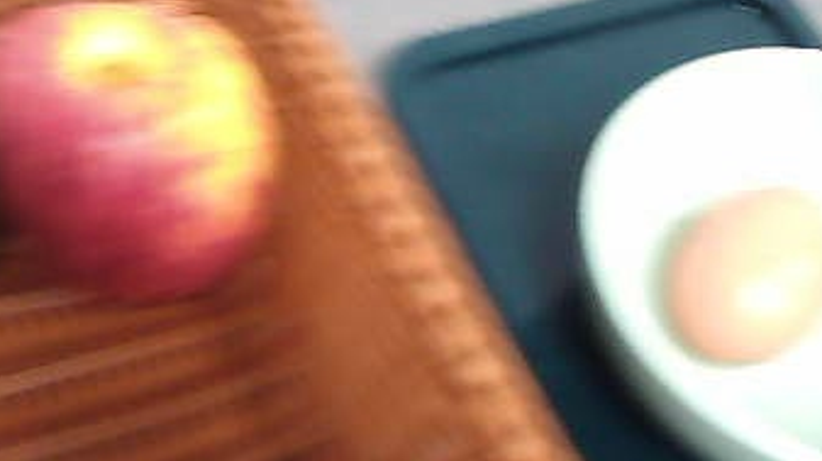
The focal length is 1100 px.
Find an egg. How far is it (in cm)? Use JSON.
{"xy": [752, 271], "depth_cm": 33.7}
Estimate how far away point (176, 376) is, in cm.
30.4
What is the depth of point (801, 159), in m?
0.352
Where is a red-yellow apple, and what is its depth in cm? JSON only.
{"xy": [123, 115], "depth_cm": 25.9}
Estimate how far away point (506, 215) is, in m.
0.355
